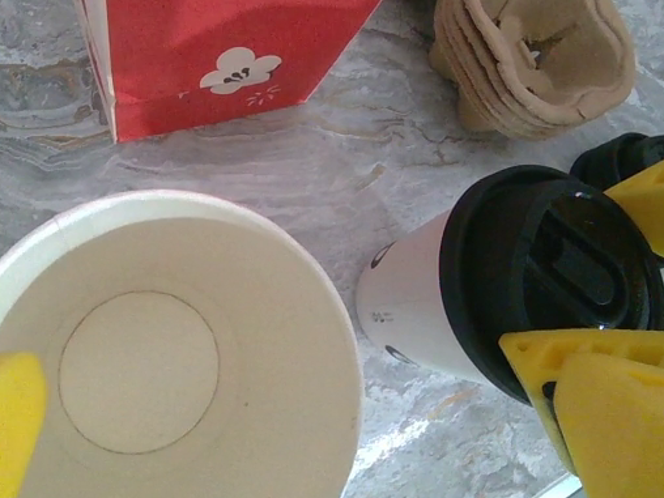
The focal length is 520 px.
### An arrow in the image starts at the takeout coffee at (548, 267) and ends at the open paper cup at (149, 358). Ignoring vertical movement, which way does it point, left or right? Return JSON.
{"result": "left"}

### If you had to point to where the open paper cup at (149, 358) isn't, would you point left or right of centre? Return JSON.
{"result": "right"}

